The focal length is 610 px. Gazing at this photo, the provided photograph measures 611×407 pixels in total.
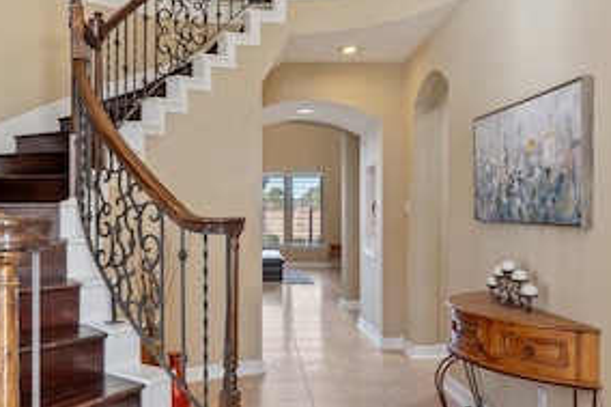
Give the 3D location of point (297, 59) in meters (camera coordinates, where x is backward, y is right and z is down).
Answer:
(-5.55, -0.09, -1.30)

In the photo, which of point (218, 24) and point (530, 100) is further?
point (218, 24)

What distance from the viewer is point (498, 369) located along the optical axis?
276 centimetres

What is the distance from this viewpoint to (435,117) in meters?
5.89

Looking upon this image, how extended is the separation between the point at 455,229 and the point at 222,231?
2.35 metres

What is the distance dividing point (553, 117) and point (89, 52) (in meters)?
2.70

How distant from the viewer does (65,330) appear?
255cm

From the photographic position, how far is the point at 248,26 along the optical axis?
4.84 metres

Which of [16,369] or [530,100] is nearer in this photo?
[16,369]

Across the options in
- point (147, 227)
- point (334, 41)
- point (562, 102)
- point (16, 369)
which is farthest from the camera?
point (334, 41)

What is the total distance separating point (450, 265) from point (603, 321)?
6.35 ft

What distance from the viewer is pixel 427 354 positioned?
5.68 meters

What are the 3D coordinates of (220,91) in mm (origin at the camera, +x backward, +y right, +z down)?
(-4680, -672, -859)

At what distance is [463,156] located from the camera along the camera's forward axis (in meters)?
4.36

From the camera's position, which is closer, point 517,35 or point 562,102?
point 562,102

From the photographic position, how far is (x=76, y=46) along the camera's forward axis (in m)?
3.26

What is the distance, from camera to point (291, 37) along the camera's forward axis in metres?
4.89

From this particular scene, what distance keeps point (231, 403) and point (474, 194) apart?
7.54ft

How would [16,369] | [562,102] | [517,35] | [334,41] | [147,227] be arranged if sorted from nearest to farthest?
[16,369]
[562,102]
[517,35]
[147,227]
[334,41]

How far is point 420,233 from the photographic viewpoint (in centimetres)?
585

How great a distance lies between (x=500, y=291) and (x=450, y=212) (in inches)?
56.2

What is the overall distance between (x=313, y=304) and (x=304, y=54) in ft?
15.2

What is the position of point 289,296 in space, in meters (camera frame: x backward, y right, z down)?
(-9.95, -0.30, 1.51)
